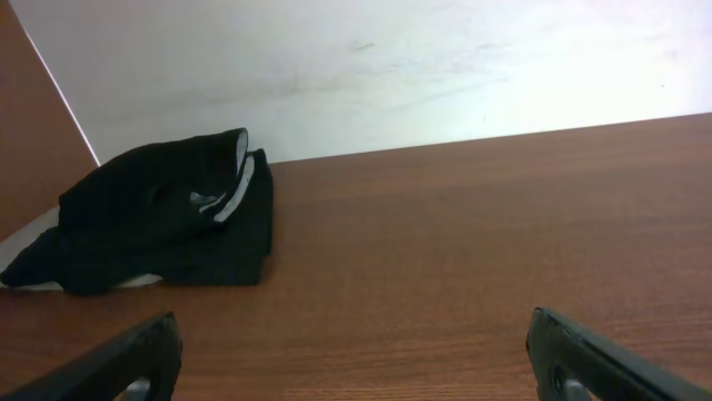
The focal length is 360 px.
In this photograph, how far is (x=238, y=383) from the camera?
283 mm

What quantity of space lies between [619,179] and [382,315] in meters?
0.35

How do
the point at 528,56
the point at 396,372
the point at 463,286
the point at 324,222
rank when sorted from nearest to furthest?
the point at 396,372 → the point at 463,286 → the point at 324,222 → the point at 528,56

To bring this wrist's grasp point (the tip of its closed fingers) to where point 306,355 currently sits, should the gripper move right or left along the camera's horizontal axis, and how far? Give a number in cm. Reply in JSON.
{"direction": "left", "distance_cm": 4.2}

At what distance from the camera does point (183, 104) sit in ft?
2.01

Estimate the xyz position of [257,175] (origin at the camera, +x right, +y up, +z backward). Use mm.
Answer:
(-149, 39, -535)

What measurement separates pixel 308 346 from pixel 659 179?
44.8 centimetres

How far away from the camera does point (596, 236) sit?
1.189 feet

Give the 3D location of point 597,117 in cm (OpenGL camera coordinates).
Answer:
(38.5, 13.5, -57.4)

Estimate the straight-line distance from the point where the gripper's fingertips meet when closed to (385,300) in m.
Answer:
0.25

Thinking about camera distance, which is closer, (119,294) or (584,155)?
(119,294)

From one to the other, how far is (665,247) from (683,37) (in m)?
0.37

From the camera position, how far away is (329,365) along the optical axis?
0.935 ft

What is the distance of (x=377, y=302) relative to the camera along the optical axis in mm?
333

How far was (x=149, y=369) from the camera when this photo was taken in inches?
3.19

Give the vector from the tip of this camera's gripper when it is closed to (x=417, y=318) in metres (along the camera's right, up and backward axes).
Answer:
(0.052, -0.067, -0.216)

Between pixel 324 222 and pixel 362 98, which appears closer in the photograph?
pixel 324 222

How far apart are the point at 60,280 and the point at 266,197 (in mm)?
253

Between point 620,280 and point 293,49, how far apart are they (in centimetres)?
51.0

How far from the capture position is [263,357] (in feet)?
0.99

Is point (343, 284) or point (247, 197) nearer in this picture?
point (343, 284)

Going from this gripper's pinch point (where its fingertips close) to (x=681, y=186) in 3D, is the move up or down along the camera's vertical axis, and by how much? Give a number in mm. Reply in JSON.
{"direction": "up", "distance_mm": 51}

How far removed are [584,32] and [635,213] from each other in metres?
0.29

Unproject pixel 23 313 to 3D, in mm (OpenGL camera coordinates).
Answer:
(-372, -124, -398)

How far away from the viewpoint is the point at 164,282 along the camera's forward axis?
408mm

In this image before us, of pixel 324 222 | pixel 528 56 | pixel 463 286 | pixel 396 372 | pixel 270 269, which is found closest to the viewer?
pixel 396 372

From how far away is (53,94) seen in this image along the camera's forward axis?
1.997 ft
